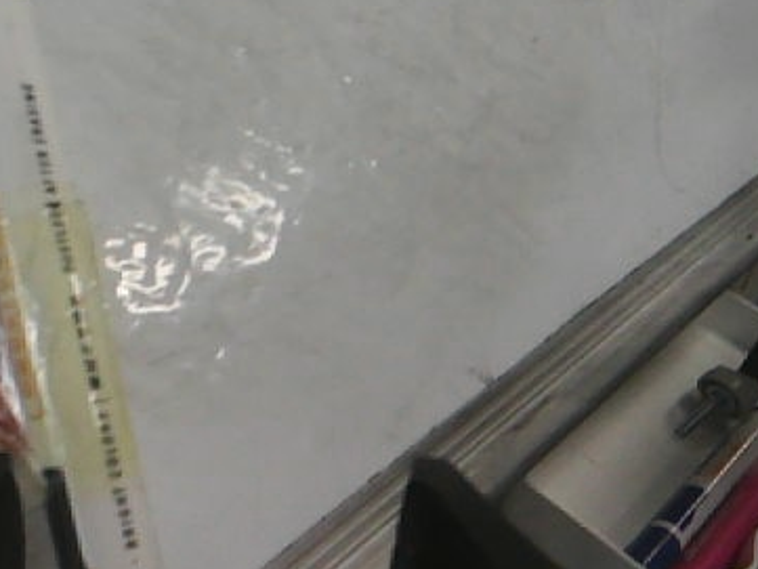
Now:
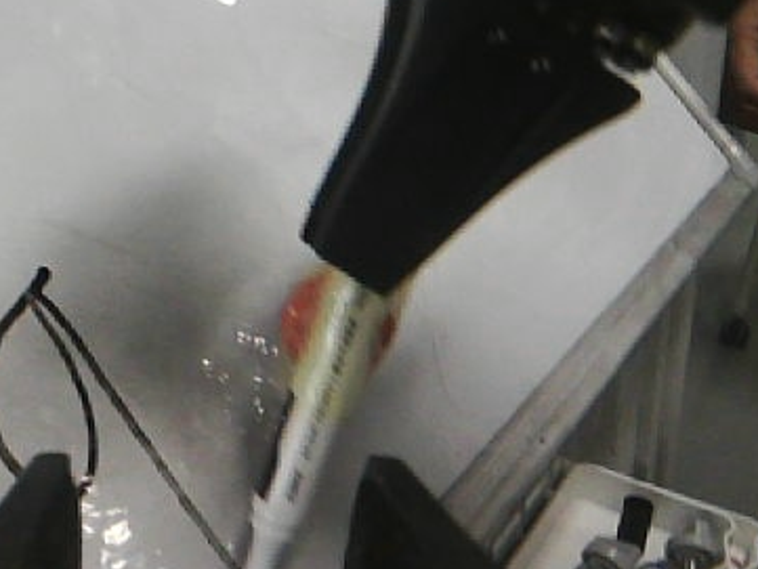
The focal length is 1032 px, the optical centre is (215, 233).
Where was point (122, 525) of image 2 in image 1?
[297, 207]
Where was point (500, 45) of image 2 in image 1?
moved
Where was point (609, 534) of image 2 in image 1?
[734, 366]
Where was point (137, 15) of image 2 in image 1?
out of view
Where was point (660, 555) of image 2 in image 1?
out of view
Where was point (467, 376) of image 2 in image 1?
[683, 150]
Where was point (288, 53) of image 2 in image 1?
out of view
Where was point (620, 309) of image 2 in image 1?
out of view
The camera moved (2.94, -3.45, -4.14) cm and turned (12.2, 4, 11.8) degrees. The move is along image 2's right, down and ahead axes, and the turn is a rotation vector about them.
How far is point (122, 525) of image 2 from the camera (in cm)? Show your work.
Same point in image 1: (297, 207)
Lens distortion: small
With the camera's turn undone = (297, 207) rotated by (-12.2, -4, -11.8) degrees = (241, 418)
Disparity in x = 241 - 122 = 119 px
Pixels from centre = 241 - 215 = 26 px
Depth = (focal length * move right - pixels from centre * move ahead) / disparity = (1032 * 2.94 - 26 * (-4.14)) / 119 = (3034.08 - (-107.64)) / 119 = 3141.72 / 119 = 26.4 cm
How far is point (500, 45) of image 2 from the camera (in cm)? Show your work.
Same point in image 1: it moved, so can't triangulate
Depth: about 21.8 cm
